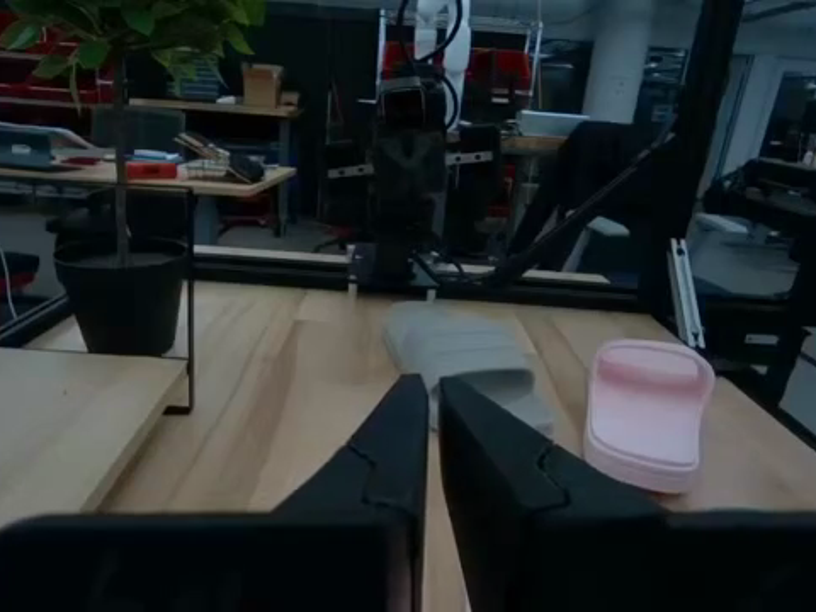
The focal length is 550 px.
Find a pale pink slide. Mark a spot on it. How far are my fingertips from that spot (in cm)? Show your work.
Where the fingertips would meet: at (433, 407), depth ≈ 11.0 cm
Pale pink slide: at (653, 379), depth ≈ 52.0 cm
Forward = object depth − fingertip depth = 52.0 − 11.0 = 41.0 cm
Right of the fingertips ≈ 24.7 cm
Down from the fingertips ≈ 4.6 cm
Straight-line distance = √(forward² + right² + down²) = √(41.0² + 24.7² + 4.6²) = 48.1 cm
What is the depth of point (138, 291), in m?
0.494
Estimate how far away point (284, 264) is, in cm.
82.6
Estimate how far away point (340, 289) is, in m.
0.791
